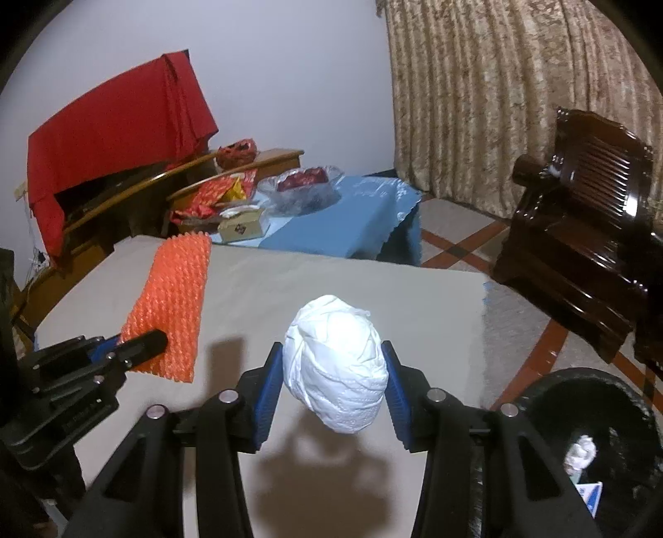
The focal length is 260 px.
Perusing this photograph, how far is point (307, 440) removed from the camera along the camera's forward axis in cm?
22.6

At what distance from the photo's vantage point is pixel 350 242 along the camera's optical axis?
0.540m

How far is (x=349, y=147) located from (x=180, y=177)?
145.2 cm

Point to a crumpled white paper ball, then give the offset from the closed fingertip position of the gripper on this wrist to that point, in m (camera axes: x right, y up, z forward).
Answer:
[335,363], offset (0.000, 0.004, -0.033)

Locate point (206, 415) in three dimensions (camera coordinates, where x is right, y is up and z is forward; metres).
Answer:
(-0.039, -0.042, 0.064)

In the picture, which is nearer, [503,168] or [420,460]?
[420,460]

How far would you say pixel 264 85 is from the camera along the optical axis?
1353mm

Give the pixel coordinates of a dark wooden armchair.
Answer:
[579,227]

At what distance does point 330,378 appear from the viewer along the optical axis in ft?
0.314

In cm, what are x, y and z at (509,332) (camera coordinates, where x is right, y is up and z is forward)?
(71.5, -20.7, 83.4)

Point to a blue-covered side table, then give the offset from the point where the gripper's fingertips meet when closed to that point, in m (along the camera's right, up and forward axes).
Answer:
(356,219), offset (0.060, 0.192, 0.498)

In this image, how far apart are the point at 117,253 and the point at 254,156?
90.8 cm

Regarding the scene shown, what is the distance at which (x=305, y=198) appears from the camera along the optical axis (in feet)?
2.234

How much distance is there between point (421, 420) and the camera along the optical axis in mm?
68

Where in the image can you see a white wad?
[579, 452]

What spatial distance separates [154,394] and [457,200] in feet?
7.557

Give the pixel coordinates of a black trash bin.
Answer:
[597,414]

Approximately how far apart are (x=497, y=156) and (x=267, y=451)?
2.114m

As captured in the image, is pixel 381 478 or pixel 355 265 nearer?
pixel 381 478

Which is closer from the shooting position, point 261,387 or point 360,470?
point 261,387

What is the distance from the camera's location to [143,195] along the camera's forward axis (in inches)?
43.12

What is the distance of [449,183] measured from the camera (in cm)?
191.5
